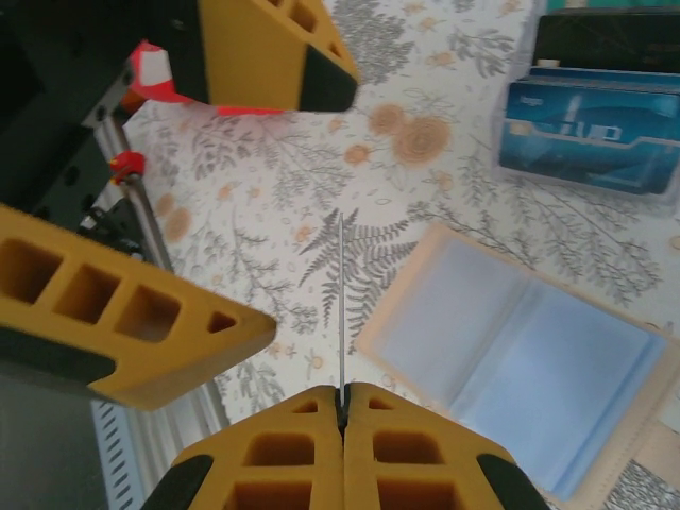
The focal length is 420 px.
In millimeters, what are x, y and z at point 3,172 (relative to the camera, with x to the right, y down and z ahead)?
(-87, -21, 107)

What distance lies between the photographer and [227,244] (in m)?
0.39

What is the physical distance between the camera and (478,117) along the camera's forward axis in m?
0.31

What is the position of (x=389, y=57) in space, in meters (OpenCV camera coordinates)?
(0.044, -0.178, 0.377)

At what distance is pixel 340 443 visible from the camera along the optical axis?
67 millimetres

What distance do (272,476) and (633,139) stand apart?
0.25 meters

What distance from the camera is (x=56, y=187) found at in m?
0.12

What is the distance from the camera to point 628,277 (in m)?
0.23

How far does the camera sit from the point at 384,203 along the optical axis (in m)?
0.33

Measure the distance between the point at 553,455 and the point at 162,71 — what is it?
0.47 meters

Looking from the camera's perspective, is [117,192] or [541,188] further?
[117,192]

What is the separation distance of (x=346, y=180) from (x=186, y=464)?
1.009 ft

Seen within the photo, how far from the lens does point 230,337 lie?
9.1 cm

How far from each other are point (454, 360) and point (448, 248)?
0.250ft

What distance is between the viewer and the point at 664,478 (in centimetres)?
19.6

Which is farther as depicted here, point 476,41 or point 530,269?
point 476,41

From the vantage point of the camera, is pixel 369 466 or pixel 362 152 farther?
pixel 362 152

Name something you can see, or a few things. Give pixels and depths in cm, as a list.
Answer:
- blue credit card (591,136): 23.4 cm
- card holder (521,362): 23.7 cm
